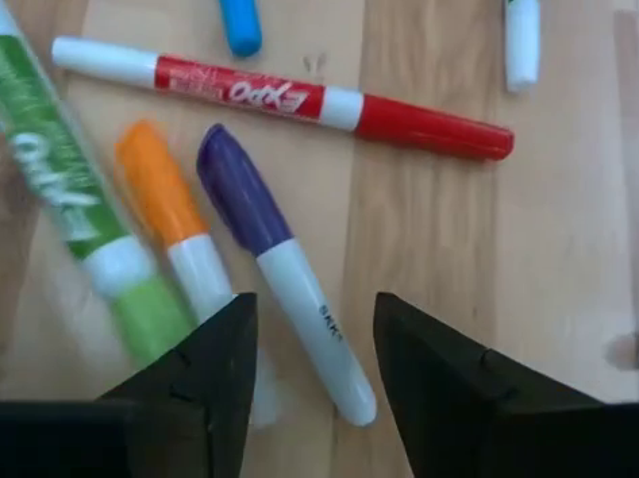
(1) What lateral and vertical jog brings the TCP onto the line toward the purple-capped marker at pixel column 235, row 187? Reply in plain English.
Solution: Getting the TCP in line with the purple-capped marker at pixel column 235, row 187 takes 2.2 centimeters left and 2.8 centimeters up.
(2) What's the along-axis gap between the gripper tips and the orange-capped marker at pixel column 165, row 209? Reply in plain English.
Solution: For the fingertips to be even with the orange-capped marker at pixel column 165, row 209, the arm must advance 1.2 centimeters.
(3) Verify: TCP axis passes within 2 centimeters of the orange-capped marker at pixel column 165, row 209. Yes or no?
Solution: no
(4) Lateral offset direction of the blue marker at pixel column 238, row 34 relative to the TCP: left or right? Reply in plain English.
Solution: From the hand's current position, the blue marker at pixel column 238, row 34 is to the left.
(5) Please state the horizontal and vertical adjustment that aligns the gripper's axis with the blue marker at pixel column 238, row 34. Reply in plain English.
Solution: Aligning the claw with the blue marker at pixel column 238, row 34 in the gripper's own frame takes 2.2 centimeters left and 6.8 centimeters up.
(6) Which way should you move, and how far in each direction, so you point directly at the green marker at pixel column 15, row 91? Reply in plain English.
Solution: To line the gripper up with the green marker at pixel column 15, row 91, it should move 7.6 centimeters left and 5.3 centimeters up.
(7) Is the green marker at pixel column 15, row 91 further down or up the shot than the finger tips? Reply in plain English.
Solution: The green marker at pixel column 15, row 91 is further up in the shot.
